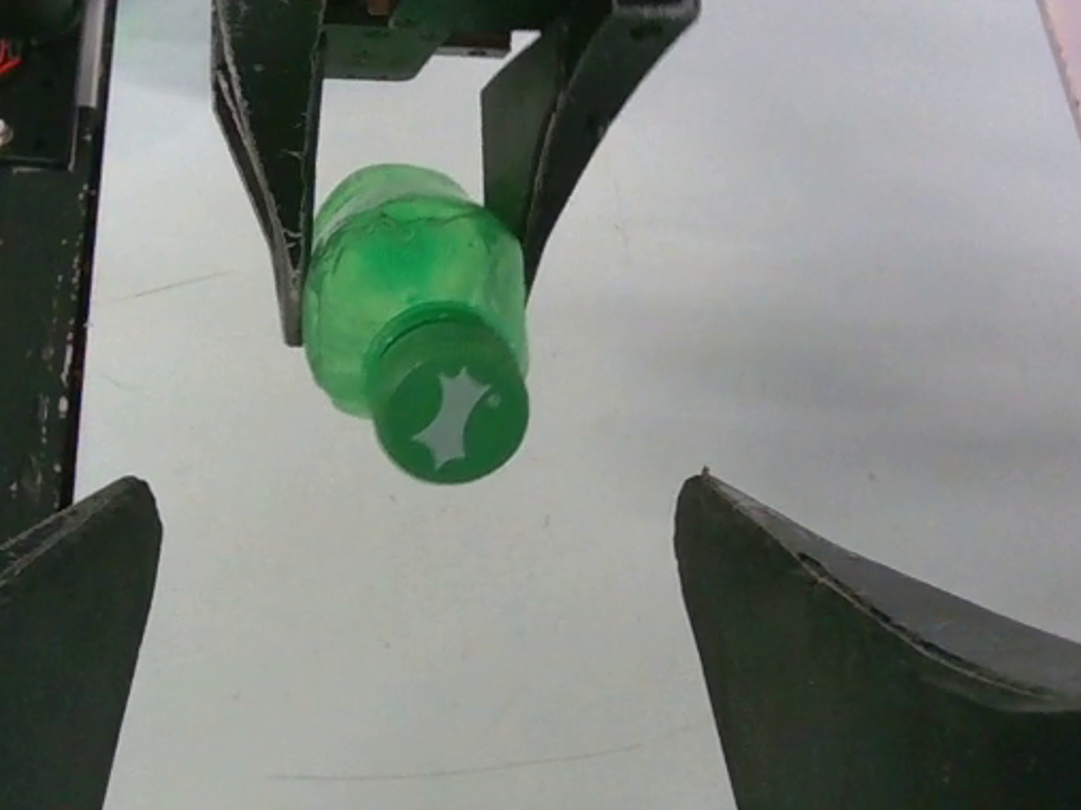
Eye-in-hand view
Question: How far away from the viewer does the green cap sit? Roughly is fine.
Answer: 7 in.

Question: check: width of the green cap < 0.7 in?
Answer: No.

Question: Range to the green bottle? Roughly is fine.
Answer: 8 in.

